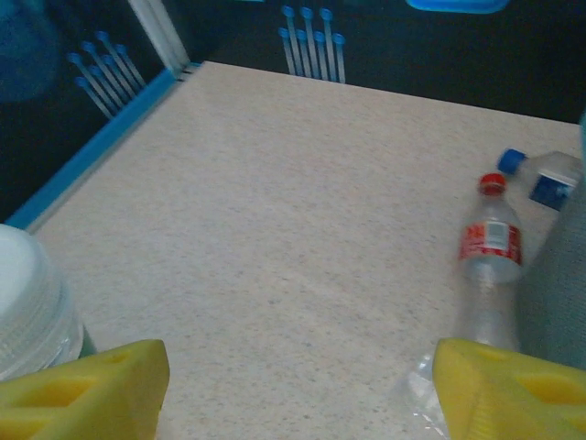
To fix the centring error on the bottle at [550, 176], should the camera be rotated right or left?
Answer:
Right
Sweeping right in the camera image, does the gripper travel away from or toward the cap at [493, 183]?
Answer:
Toward
